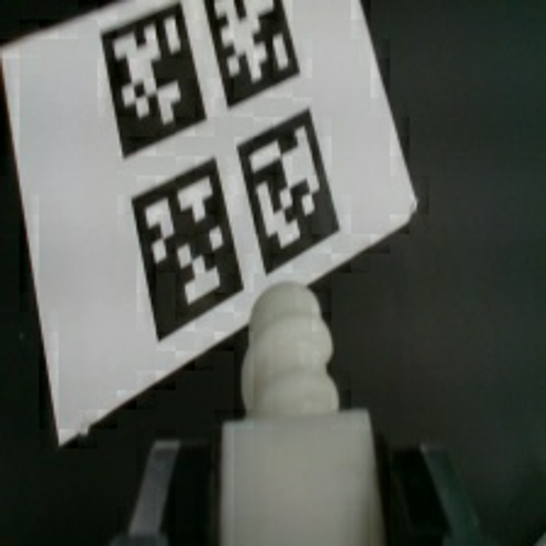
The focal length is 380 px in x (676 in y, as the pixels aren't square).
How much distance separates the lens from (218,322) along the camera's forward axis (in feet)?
0.676

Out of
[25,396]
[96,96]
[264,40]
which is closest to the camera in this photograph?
[25,396]

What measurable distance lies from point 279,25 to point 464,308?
5.86 inches

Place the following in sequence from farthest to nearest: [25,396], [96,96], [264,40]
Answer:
[264,40]
[96,96]
[25,396]

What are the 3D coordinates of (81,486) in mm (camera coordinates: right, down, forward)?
(-93, 59, 185)

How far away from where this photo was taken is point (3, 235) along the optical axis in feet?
0.645

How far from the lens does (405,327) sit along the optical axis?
223mm

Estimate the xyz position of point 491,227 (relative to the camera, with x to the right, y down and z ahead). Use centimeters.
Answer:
(13.4, -1.4, 24.2)

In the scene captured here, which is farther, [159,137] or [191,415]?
[159,137]

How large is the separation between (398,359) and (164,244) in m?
0.135

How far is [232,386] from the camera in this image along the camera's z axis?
203 mm

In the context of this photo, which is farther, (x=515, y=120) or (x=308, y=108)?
(x=515, y=120)

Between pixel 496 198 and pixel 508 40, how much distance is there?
0.234 ft

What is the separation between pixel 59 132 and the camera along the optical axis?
20.9 centimetres

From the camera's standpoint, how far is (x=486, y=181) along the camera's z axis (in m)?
0.247

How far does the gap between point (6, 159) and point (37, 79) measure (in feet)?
0.099

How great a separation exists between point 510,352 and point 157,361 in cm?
20.4

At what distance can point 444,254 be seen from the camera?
23.4cm

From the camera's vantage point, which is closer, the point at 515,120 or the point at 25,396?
the point at 25,396

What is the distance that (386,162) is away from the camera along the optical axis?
23.7cm

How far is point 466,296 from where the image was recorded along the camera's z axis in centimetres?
23.2

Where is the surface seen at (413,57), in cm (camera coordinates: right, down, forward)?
(9.0, -7.8, 25.4)

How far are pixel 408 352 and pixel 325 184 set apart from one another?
73mm
